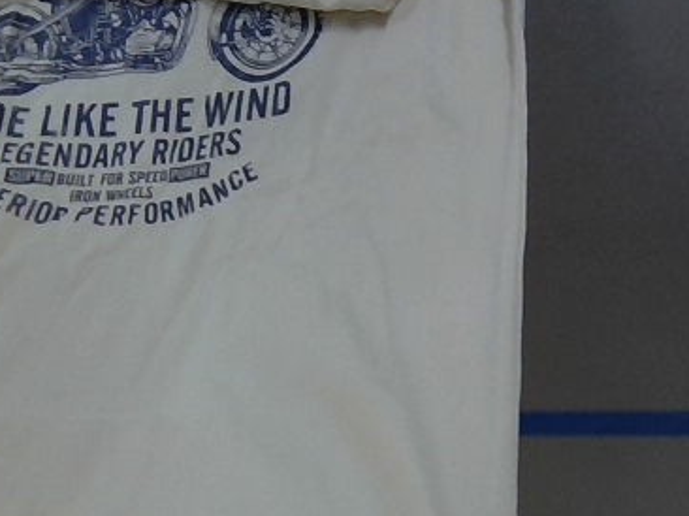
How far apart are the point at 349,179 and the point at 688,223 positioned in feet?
0.449

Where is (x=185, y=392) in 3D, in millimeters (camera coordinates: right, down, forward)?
(-56, 48, 312)

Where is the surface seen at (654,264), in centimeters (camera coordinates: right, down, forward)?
(12.4, 0.2, 34.1)

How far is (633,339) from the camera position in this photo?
0.338m

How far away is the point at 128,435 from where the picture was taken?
0.314 meters

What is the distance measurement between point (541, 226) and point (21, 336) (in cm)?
20.8

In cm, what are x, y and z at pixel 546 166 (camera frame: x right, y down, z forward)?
(8.3, -3.8, 35.6)

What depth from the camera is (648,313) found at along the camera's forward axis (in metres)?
0.339

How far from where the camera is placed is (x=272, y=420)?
296 millimetres

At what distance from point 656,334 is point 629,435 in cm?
4.2

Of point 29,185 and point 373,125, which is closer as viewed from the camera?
point 373,125

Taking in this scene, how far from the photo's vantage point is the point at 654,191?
345 millimetres

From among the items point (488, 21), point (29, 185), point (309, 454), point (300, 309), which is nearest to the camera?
point (309, 454)

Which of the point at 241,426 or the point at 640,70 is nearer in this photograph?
the point at 241,426

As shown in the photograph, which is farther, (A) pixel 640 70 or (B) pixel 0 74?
(B) pixel 0 74

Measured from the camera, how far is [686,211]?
340 millimetres

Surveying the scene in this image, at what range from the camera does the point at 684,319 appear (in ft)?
1.099

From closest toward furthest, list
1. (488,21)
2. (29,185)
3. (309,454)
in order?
1. (309,454)
2. (488,21)
3. (29,185)

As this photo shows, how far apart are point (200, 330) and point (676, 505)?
19.6cm

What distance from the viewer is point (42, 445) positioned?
0.325 metres

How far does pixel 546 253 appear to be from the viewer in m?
0.351

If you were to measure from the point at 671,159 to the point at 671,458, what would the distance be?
120 mm

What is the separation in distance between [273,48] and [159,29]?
0.167 feet
